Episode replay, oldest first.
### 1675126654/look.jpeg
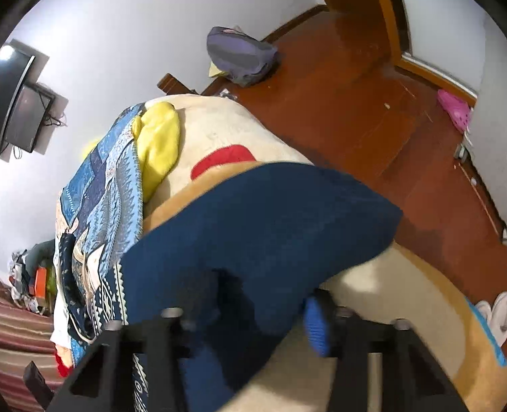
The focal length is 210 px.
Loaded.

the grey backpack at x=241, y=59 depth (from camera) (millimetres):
997
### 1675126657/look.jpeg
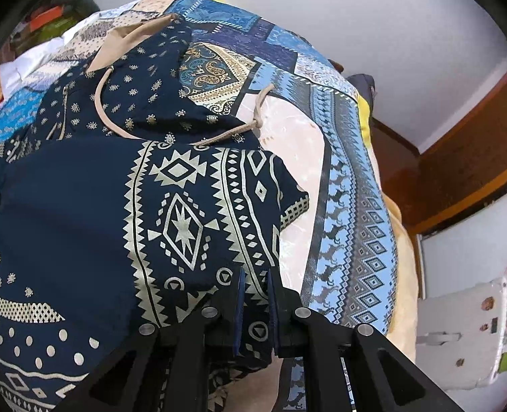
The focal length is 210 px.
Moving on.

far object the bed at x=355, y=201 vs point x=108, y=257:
bed at x=355, y=201
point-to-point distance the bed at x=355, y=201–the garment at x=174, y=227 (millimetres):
144
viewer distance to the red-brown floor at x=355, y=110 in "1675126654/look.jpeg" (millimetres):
713
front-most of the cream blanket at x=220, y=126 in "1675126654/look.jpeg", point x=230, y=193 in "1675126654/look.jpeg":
point x=230, y=193 in "1675126654/look.jpeg"
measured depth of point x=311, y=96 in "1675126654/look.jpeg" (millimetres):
854
